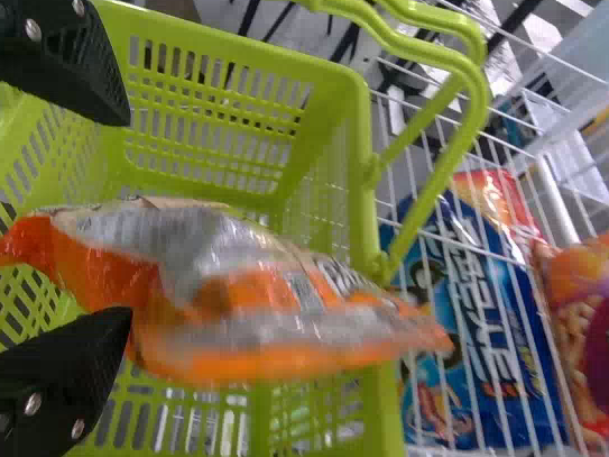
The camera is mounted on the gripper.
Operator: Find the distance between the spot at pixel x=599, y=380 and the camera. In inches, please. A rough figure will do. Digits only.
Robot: 13
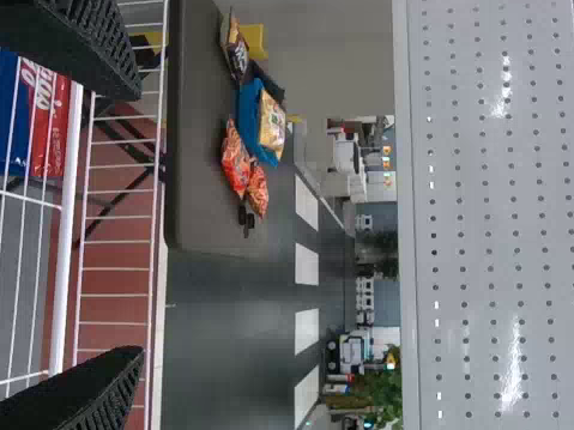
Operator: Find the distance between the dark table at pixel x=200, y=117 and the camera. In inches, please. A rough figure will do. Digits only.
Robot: 53
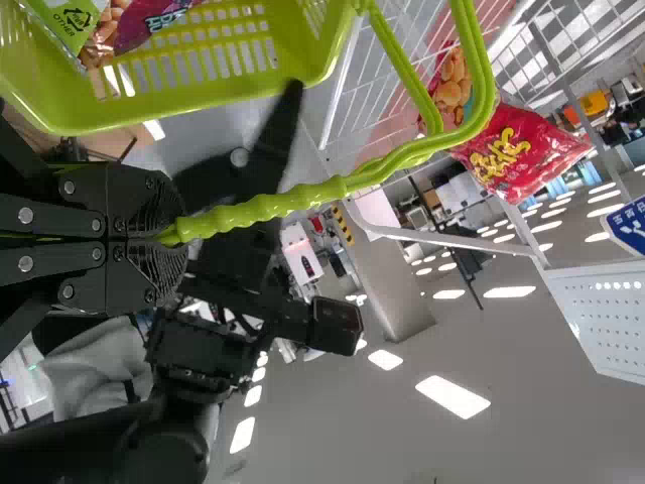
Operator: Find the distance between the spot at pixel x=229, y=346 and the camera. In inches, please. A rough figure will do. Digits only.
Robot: 14
